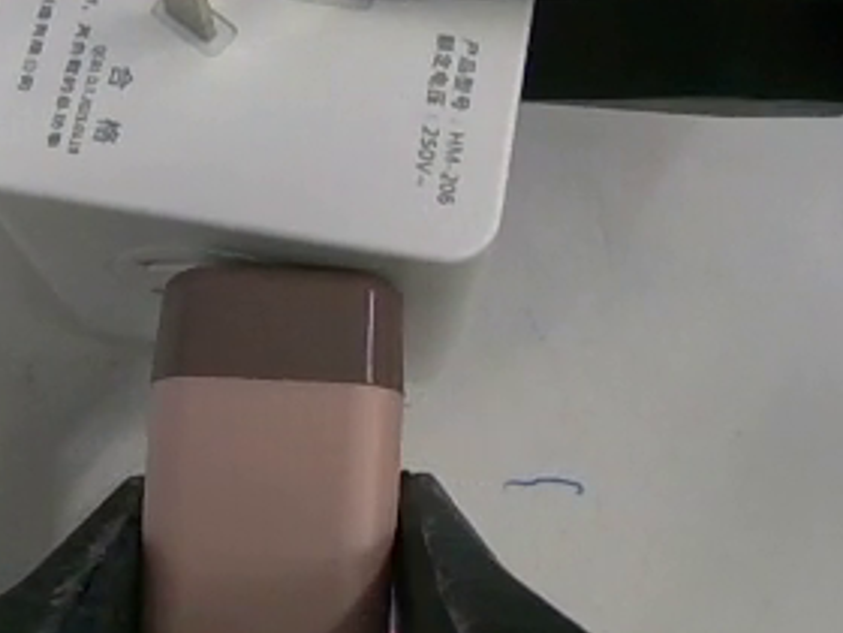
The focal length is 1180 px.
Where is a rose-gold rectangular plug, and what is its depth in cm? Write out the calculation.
Position in the image: (275, 447)
Edges: (147, 478), (400, 491)
Apparent size = √((400 − 147)² + (491 − 478)²) = 253 px
True size ≈ 2.6 cm
Distance from the camera = focal length × true size / apparent size = 1180 × 2.6 / 253 = 12.1 cm
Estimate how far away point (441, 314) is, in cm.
13.7
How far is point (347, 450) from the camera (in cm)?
12.1
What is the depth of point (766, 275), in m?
0.316
